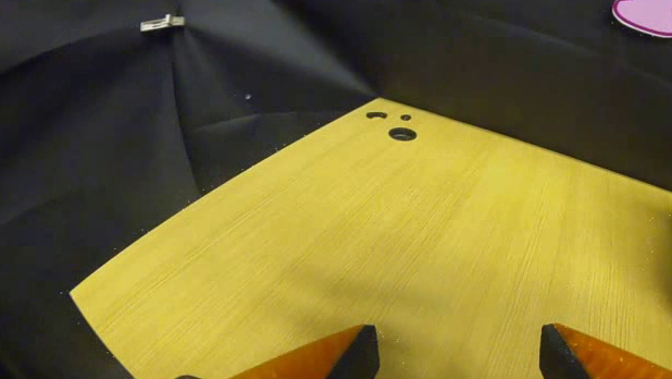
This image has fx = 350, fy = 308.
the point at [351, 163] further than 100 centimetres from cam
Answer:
No.
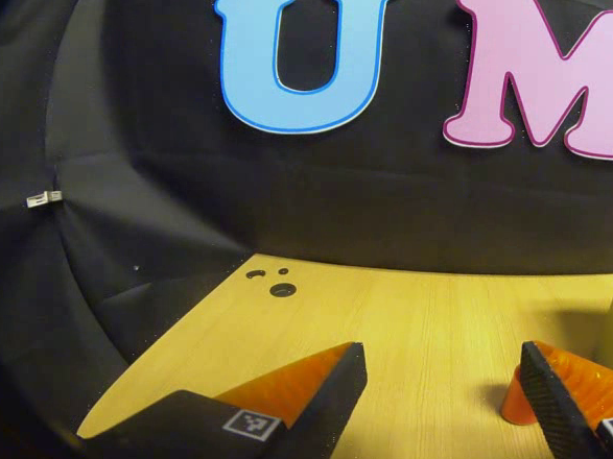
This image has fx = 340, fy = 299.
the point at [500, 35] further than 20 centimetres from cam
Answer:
Yes.
